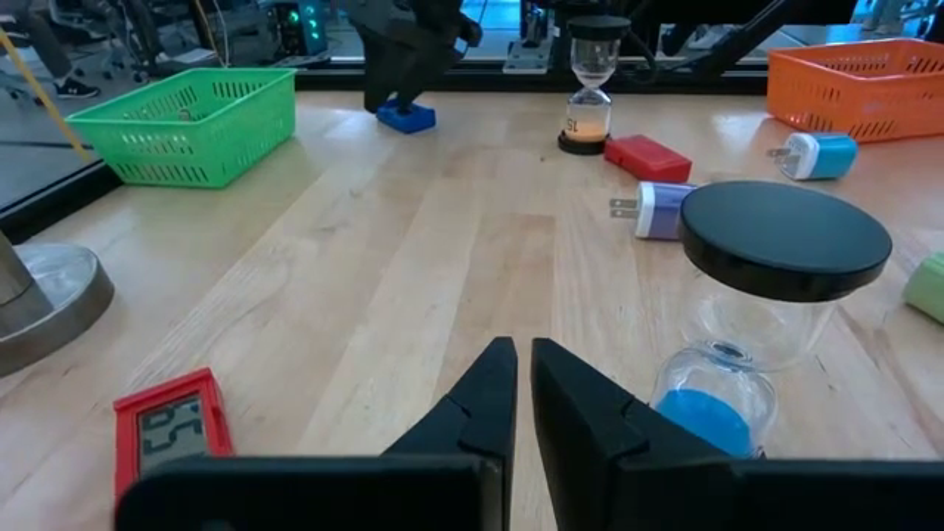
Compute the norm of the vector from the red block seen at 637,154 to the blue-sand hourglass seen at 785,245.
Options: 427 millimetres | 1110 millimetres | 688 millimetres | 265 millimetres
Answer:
265 millimetres
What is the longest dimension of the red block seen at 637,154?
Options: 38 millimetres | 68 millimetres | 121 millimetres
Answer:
68 millimetres
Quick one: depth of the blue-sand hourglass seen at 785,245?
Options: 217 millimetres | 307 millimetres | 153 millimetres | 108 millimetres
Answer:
108 millimetres
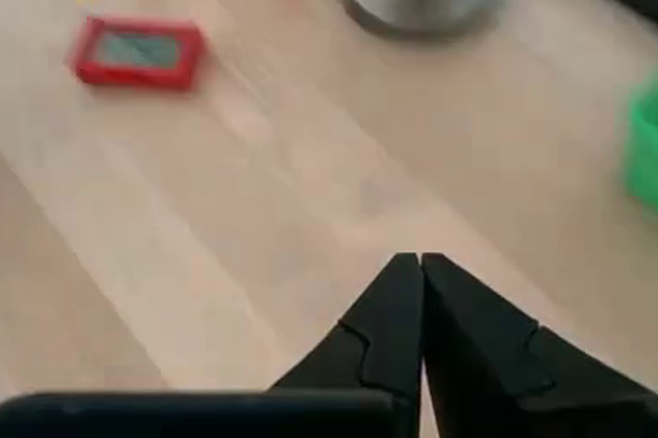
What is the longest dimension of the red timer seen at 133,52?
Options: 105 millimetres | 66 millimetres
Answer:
66 millimetres
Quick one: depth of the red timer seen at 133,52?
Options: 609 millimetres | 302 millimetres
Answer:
302 millimetres
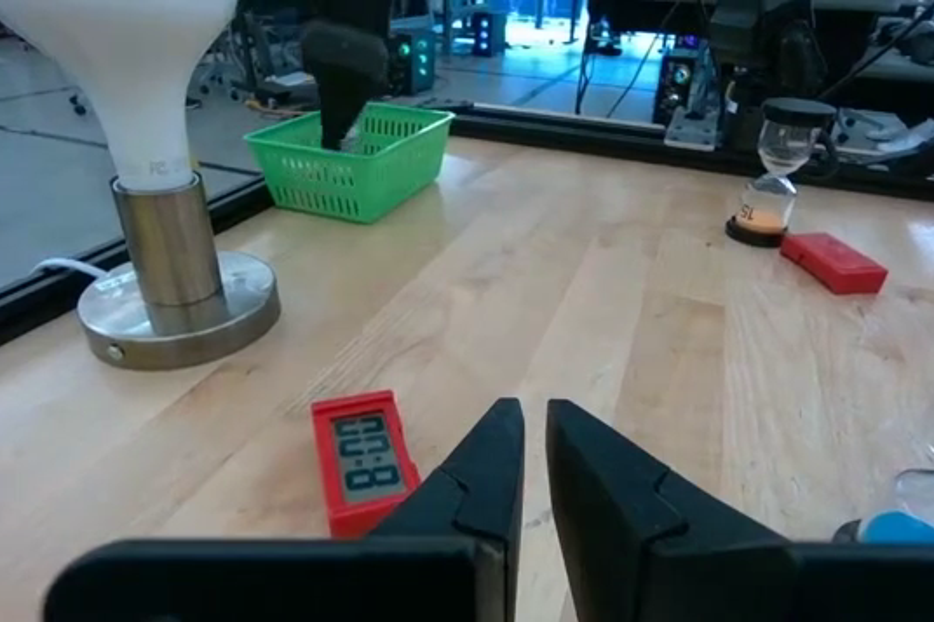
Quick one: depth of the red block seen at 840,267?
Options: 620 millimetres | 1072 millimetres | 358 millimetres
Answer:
358 millimetres
